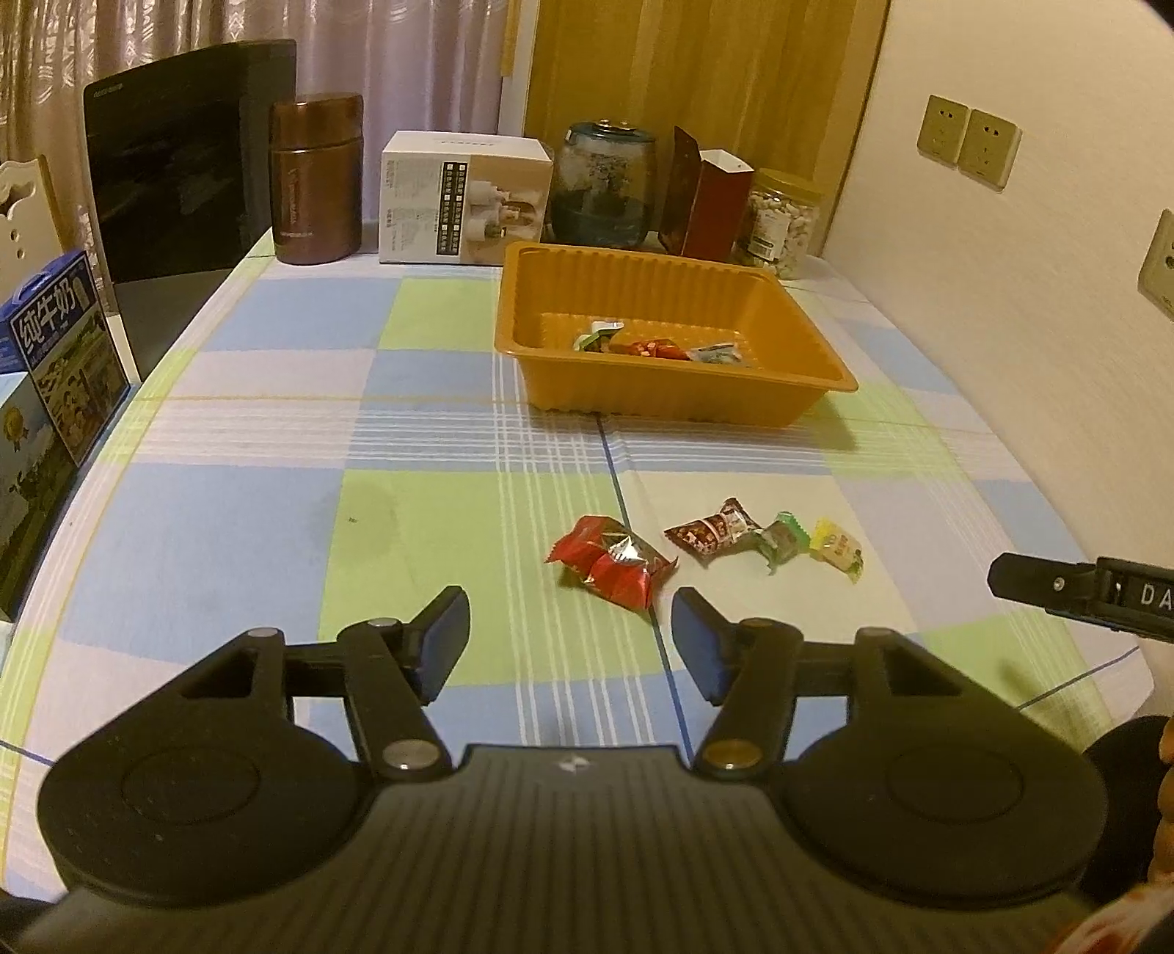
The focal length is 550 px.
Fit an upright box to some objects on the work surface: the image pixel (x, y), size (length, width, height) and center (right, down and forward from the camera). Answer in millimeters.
1. red candy wrapper: [611, 561], [58, 33, 25], [12, 47, 289] mm
2. brown wrapped candy: [720, 532], [47, 28, 20], [75, 33, 321] mm

